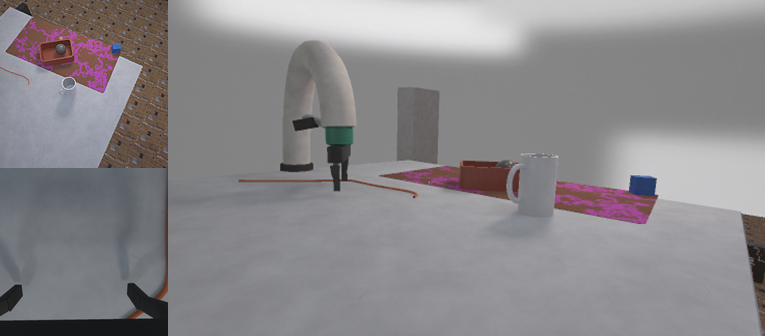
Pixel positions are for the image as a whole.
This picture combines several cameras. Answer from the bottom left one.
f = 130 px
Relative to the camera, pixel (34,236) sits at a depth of 0.131 metres.
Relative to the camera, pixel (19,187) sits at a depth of 0.120 metres.
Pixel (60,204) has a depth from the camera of 0.125 metres.
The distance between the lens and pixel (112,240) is 0.135 metres.
